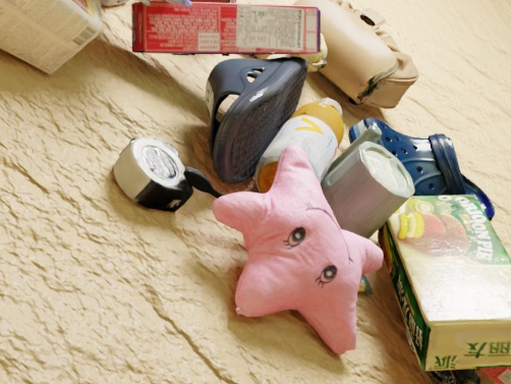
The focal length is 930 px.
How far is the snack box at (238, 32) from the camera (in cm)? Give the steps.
Edge pixels: (132, 26), (320, 31)
Real size ~ 20.9 cm
Size in pixels = sqrt((320 - 132)**2 + (31 - 26)**2) = 188 px
Distance = focal length * real size / size in pixels = 930 * 20.9 / 188 = 103.4 cm
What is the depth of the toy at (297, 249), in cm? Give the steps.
Edge pixels: (230, 193), (354, 348)
Real size ~ 18.7 cm
Size in pixels = sqrt((354 - 230)**2 + (348 - 193)**2) = 198 px
Distance = focal length * real size / size in pixels = 930 * 18.7 / 198 = 87.8 cm
